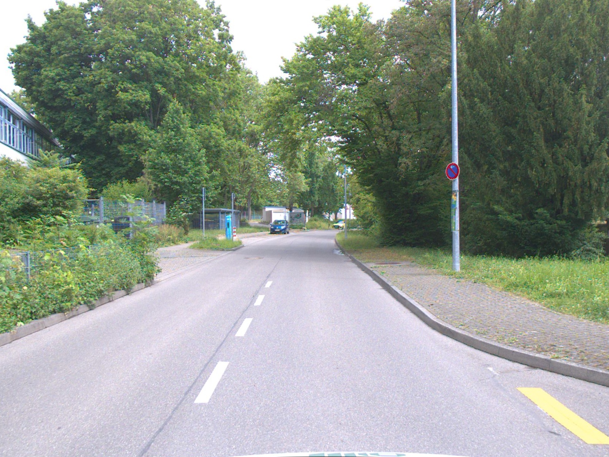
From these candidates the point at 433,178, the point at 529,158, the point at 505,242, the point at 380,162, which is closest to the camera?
the point at 529,158

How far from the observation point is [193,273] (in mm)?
18248

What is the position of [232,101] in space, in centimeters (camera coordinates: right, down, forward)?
(-708, -1194, 6116)

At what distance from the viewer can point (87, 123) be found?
51.2 m

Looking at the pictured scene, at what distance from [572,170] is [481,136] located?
3.19 metres

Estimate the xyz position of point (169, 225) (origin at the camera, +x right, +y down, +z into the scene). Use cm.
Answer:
(-818, -18, 3772)

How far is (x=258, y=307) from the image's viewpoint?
36.6 feet

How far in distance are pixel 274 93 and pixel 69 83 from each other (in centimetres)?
2855

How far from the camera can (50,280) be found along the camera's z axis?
9.39 m

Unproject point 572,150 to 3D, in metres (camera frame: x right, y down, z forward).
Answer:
(7.30, -2.03, 16.51)

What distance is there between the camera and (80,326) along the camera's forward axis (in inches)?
361

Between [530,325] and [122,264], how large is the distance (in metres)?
7.84

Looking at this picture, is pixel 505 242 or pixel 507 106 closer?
pixel 507 106

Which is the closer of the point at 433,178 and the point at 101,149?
the point at 433,178

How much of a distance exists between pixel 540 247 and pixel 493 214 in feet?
5.67

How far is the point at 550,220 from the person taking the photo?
1809cm

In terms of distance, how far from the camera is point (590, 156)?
1655 cm

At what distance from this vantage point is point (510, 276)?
12.2 m

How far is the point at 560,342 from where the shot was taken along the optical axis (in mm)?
7294

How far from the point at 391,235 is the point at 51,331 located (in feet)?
79.1

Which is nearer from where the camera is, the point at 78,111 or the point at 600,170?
the point at 600,170

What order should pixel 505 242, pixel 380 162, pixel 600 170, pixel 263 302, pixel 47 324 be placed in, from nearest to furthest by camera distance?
pixel 47 324 → pixel 263 302 → pixel 600 170 → pixel 505 242 → pixel 380 162

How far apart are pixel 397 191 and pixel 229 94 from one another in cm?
3557
